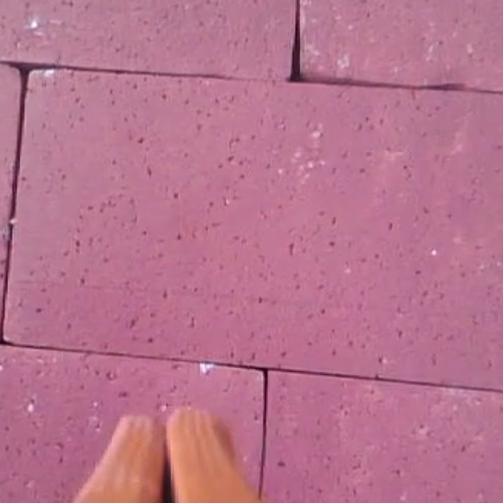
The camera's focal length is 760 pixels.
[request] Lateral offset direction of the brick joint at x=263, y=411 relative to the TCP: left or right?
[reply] To center on the brick joint at x=263, y=411, the arm must translate right.
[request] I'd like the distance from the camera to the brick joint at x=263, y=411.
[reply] Measured from the camera, the brick joint at x=263, y=411 is 309 mm away.
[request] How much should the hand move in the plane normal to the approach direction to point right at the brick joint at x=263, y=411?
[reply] To line the gripper up with the brick joint at x=263, y=411 in its own frame, it should move 39 mm to the right and 89 mm down.
